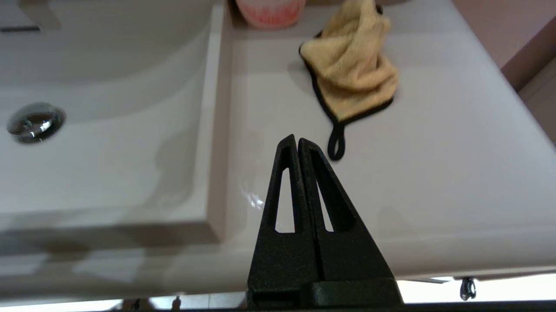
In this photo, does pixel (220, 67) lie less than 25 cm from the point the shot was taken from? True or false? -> false
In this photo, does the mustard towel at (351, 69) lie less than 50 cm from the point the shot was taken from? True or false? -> true
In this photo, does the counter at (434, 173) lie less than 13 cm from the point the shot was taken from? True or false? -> false
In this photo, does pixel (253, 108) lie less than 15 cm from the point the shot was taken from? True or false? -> false
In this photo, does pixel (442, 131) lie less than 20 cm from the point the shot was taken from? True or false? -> false
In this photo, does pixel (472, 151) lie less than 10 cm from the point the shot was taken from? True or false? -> false
